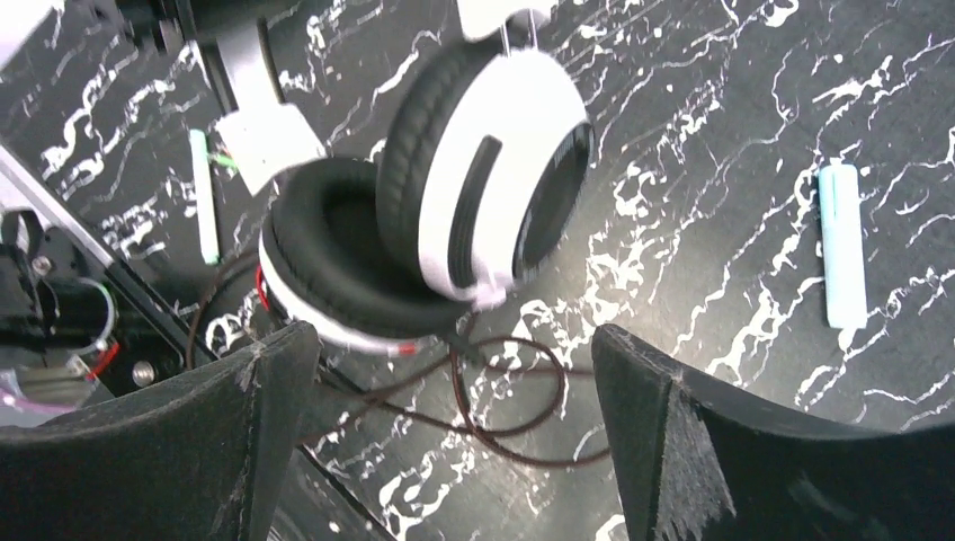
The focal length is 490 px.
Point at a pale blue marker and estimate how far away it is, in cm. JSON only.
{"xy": [847, 310], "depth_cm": 34.1}
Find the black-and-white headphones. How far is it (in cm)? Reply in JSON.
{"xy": [402, 241], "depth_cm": 17.2}
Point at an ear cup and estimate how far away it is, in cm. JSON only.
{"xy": [336, 267], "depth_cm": 18.7}
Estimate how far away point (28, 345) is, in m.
0.352
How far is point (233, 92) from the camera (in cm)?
21.8
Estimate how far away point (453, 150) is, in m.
0.154
